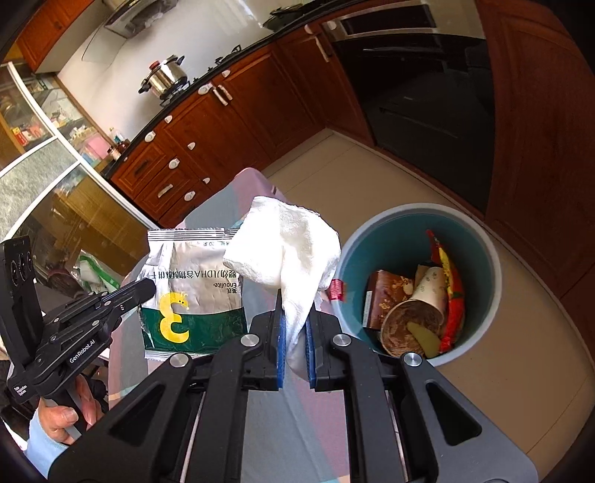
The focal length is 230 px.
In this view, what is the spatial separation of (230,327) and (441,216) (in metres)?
0.308

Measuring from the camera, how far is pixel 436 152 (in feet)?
1.915

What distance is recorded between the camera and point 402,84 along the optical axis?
19.34 inches

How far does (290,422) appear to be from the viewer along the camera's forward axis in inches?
6.86

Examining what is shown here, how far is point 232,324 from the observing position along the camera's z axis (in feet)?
0.583

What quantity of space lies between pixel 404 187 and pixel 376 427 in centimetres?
99.6

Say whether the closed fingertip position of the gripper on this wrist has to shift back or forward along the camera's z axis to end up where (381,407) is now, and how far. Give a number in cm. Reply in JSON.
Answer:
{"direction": "back", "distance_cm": 8.5}

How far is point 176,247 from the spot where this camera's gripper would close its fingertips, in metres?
0.118

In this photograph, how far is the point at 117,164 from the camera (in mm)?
983

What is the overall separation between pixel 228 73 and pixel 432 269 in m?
1.250

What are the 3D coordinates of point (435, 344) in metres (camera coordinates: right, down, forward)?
(0.219, 0.163, 0.280)

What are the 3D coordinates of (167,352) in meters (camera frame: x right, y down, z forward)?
(-0.114, 0.102, 0.165)

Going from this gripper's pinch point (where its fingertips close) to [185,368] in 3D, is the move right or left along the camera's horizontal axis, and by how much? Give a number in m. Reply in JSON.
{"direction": "left", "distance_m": 0.035}

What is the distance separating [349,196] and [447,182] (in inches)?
18.51

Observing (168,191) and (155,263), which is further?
(168,191)

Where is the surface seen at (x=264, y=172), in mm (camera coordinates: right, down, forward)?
(-191, -426, 1393)

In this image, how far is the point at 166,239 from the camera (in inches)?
7.03

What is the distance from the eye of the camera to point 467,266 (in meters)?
0.279

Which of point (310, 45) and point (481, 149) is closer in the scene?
point (481, 149)

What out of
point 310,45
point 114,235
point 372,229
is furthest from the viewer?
point 114,235

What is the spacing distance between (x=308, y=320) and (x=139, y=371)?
1.465 ft

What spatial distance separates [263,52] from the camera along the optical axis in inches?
36.07

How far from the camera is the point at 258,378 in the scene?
2.44 inches

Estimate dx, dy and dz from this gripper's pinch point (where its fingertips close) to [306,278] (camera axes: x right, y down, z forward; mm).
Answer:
(5, -17, -17)

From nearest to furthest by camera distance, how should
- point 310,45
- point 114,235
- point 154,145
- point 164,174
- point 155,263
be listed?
point 155,263 → point 310,45 → point 114,235 → point 154,145 → point 164,174

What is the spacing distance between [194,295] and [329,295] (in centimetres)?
18.3
